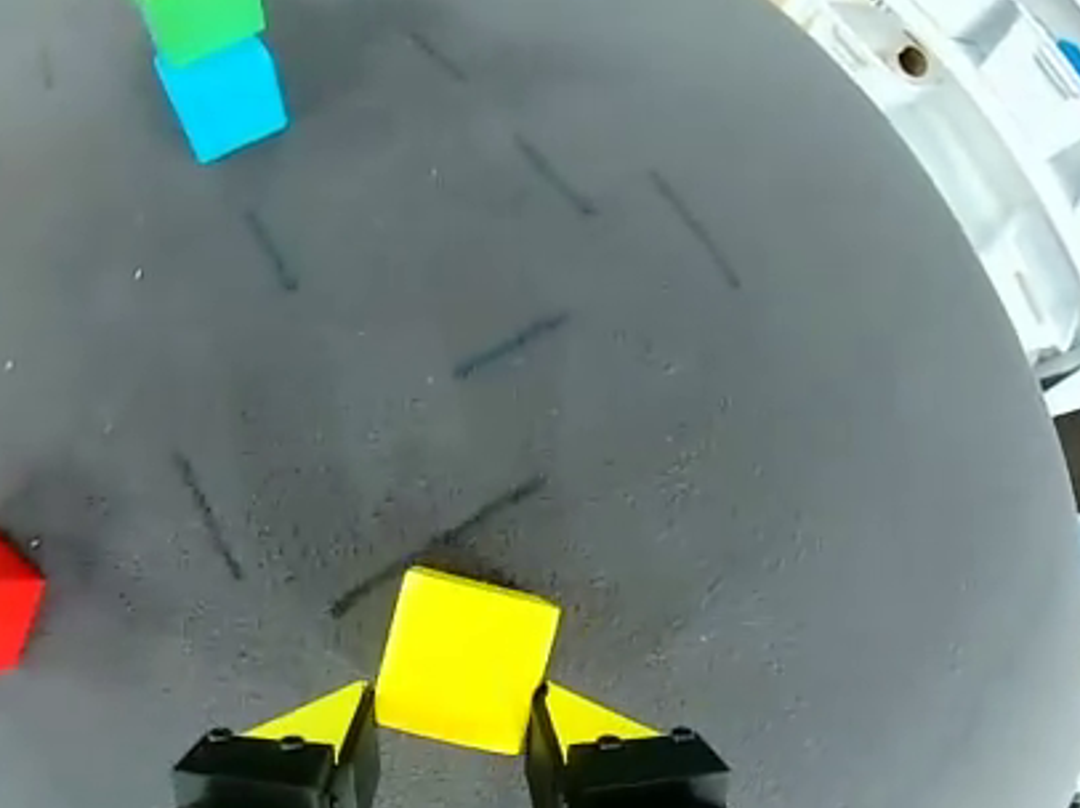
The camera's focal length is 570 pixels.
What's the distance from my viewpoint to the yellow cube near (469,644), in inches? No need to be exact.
I'd say 4in.
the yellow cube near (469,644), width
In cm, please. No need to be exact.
Maybe 3cm.
